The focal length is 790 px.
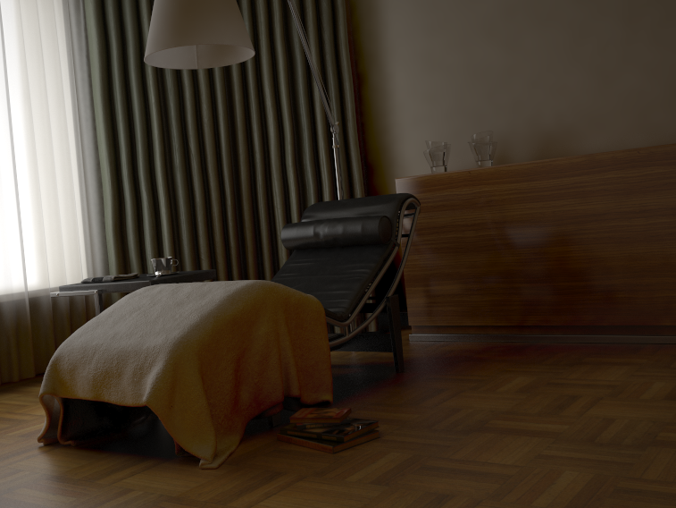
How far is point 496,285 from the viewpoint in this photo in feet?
13.3

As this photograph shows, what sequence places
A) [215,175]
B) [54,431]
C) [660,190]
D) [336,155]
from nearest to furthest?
[54,431] → [660,190] → [336,155] → [215,175]

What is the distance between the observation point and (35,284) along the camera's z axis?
4148 millimetres

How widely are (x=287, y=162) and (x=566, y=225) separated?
1.68 meters

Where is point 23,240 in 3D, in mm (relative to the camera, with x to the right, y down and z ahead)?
(-1649, -73, 4103)

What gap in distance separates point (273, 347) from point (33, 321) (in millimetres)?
1946

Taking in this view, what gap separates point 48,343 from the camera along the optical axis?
13.7 feet

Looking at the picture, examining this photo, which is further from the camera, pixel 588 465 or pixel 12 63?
pixel 12 63

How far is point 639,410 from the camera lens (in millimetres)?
2586

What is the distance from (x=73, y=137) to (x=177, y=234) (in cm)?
80

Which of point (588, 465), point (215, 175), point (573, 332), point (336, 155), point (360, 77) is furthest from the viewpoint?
point (360, 77)

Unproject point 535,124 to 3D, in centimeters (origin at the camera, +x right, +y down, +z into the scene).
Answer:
(108, -71, 431)

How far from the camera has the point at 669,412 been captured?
2525 millimetres

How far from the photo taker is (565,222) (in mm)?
3825

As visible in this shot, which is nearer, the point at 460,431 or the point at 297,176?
the point at 460,431

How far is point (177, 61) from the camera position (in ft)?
11.0

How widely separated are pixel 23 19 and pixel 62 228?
114 centimetres

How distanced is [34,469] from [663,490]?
72.4 inches

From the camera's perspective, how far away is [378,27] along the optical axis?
480cm

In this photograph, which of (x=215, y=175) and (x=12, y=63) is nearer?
(x=12, y=63)

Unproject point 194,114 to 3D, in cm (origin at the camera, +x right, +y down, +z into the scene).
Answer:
(-83, -80, 450)

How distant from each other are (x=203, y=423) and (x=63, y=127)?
8.14 ft

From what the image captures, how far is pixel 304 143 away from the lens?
4657 mm
